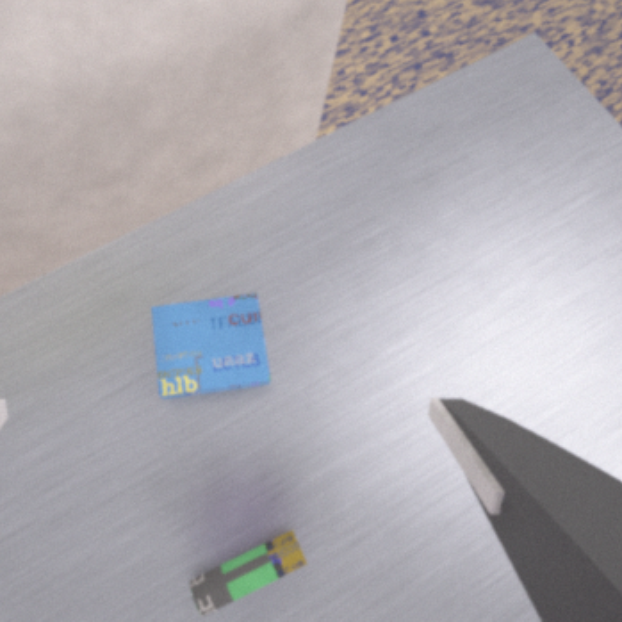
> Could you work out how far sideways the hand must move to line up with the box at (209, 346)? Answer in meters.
left 0.013 m
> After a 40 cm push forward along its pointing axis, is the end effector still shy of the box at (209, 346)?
no
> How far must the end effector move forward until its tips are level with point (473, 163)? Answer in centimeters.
around 30.4 cm
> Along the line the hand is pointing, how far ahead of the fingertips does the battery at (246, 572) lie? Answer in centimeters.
around 10.8 cm
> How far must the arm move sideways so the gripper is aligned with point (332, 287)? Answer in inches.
right 3.1 in
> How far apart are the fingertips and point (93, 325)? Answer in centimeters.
around 25.9 cm
